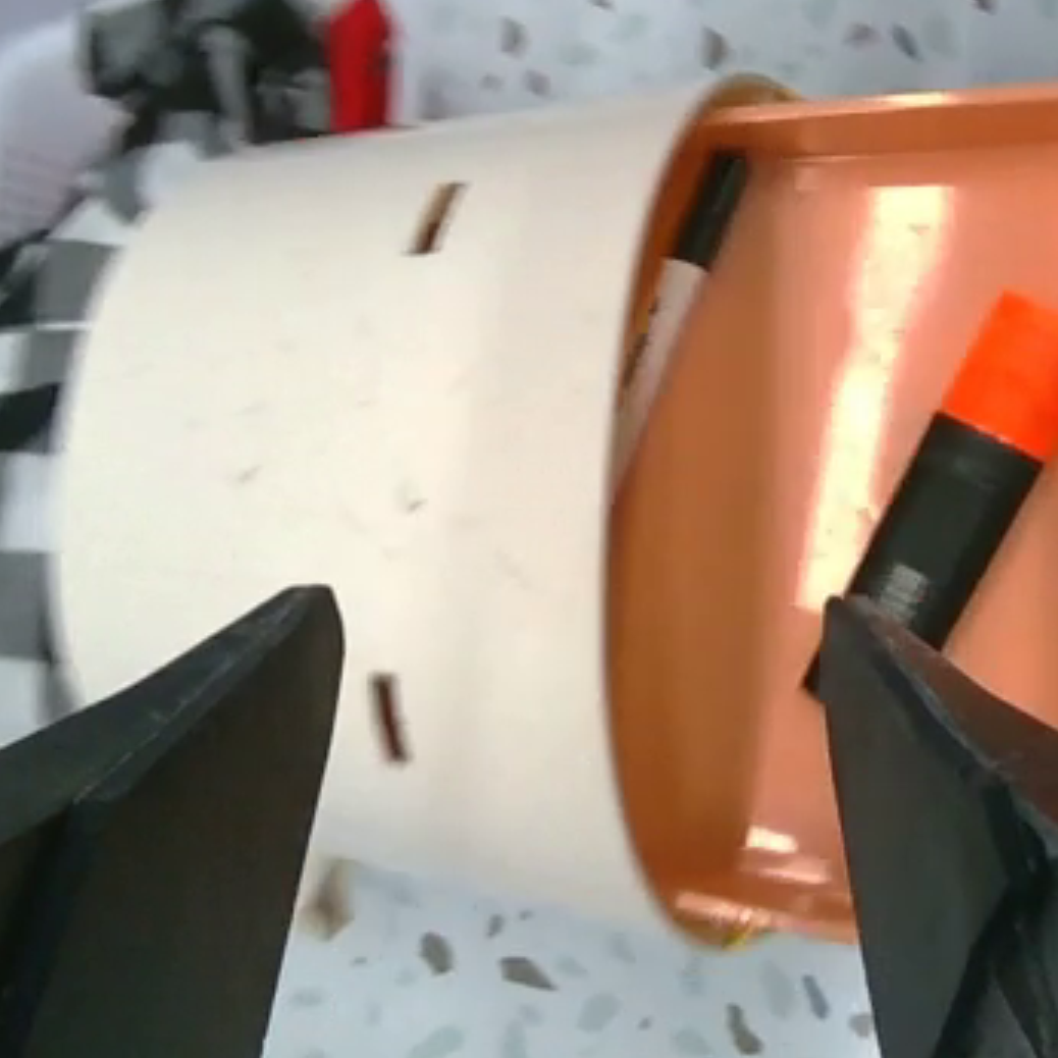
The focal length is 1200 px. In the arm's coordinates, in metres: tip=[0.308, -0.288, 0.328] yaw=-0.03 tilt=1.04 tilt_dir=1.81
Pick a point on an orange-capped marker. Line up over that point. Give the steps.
Orange-capped marker: pixel (1013, 405)
Going straight down, the gripper lands at: (971, 598)
Error right in the image ≈ 0.039 m
Error up in the image ≈ 0.043 m
Image right, in the arm's axes = (cos(yaw), sin(yaw)) = (cos(-0.03), sin(-0.03)) = (1.000, -0.030)
Image up, in the arm's axes = (-sin(yaw), cos(yaw)) = (0.030, 1.000)
Move = error right × image right + error up × image up = 0.039 × (1.000, -0.030) + 0.043 × (0.030, 1.000) = (0.040, 0.042) m
Target = tip + move = (0.308, -0.288) + (0.040, 0.042) = (0.348, -0.246) m
Distance to move = √(0.040² + 0.042²) = 0.058 m
Lined up before moving (within 0.02 m)? 0.058 ≥ 0.02, so no
